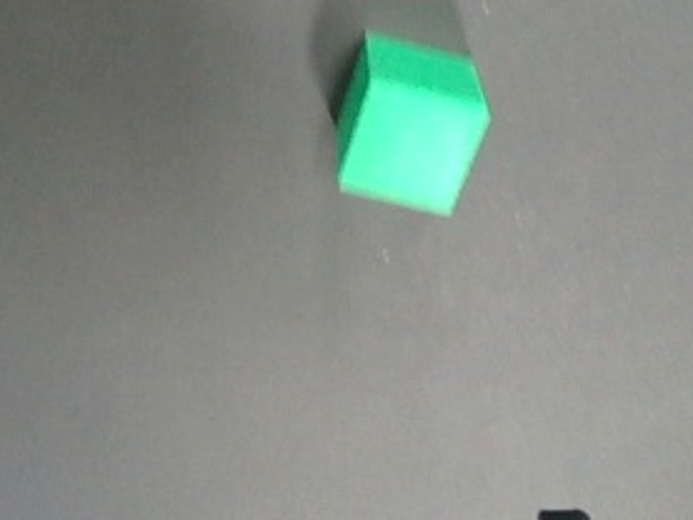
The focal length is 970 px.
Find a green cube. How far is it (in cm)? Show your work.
Pixel: (414, 118)
Endpoints: (392, 201), (432, 49)
Size in pixels = sqrt((432 - 392)^2 + (201 - 49)^2) = 157 px
True size ≈ 4.8 cm
Depth = focal length * true size / size in pixels = 970 * 4.8 / 157 = 29.7 cm
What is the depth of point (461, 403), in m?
0.381
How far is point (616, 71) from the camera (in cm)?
30.2
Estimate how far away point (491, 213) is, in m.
0.332
